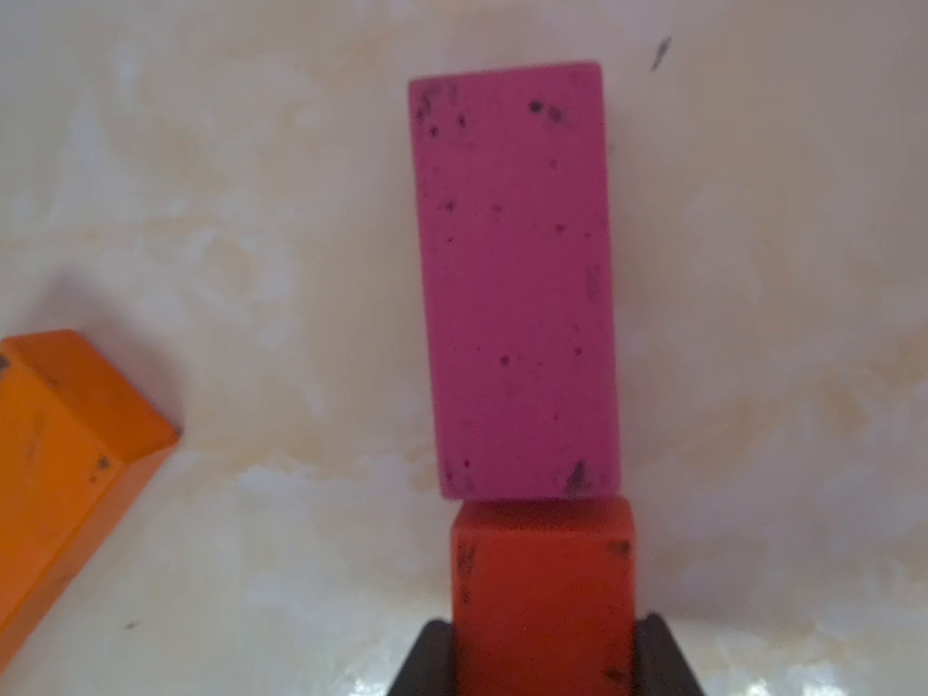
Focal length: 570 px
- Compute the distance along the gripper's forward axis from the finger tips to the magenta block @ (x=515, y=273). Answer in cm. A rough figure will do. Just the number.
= 2
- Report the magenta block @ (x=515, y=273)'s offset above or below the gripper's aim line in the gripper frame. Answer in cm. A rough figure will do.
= up by 6
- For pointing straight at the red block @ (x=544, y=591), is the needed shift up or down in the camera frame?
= up
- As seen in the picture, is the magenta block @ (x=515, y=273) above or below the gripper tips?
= above
